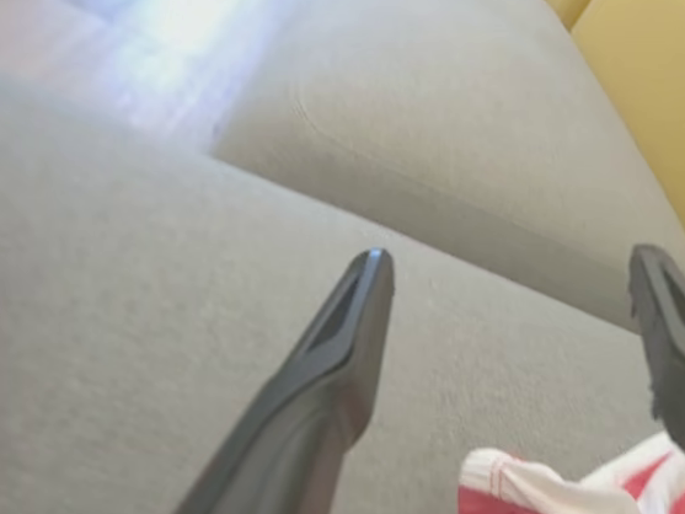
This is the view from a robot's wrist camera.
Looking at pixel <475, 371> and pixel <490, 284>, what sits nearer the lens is pixel <475, 371>.
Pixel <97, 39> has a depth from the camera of 1081 mm.
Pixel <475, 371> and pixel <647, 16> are 1092 mm apart.
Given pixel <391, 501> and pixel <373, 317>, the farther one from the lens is pixel <391, 501>.
